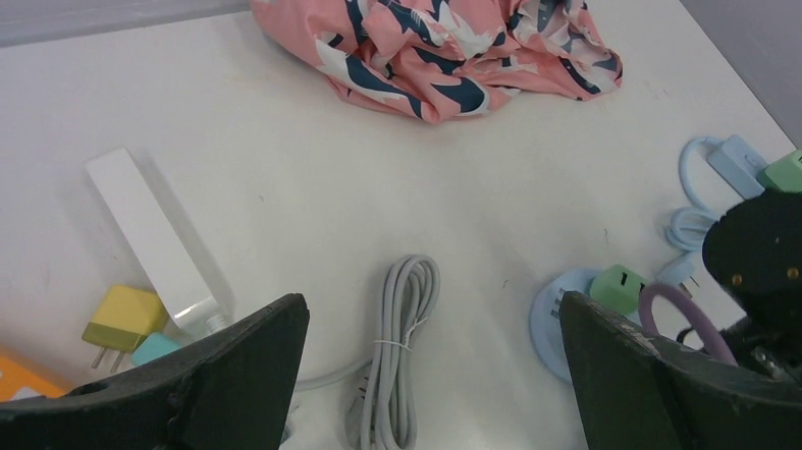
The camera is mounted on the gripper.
Prompt: If the round blue socket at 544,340 were pushed to the left in the image, would it end up nearer the photo's centre?
Response: yes

Prompt: Would pulling the yellow plug at 130,316 toward the round blue socket mean dragging it to the left in the image?
Response: no

Prompt: Reading this image like a line of Arabic text, which would you reach first, the green plug at 620,284 or the yellow plug at 130,316?
Response: the green plug

